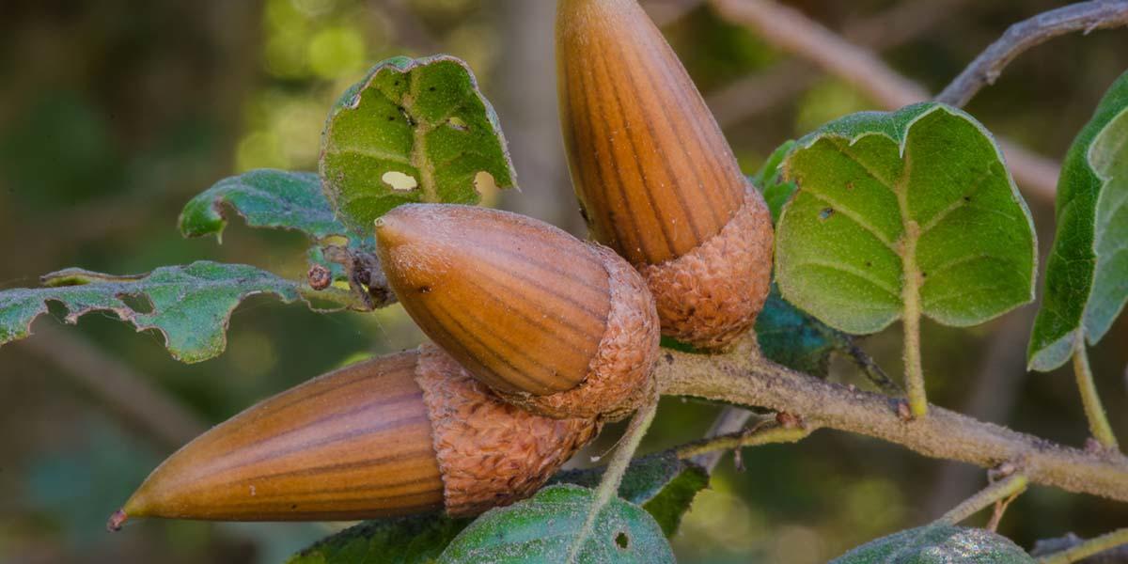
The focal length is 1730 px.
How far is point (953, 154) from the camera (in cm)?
12.7
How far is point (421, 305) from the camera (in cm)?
11.3
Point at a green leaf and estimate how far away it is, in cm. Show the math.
Location: (902, 222)
Endpoints: (783, 215), (1033, 231)
Apparent size = √((1033 − 783)² + (231 − 215)²) = 251 px
Actual size ≈ 1.9 cm
Depth = focal length × actual size / apparent size = 1730 × 1.9 / 251 = 13.1 cm
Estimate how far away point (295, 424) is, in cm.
12.3
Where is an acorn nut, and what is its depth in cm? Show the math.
Location: (363, 449)
Endpoints: (113, 517), (593, 422)
Apparent size = √((593 − 113)² + (517 − 422)²) = 489 px
Actual size ≈ 3.5 cm
Depth = focal length × actual size / apparent size = 1730 × 3.5 / 489 = 12.4 cm
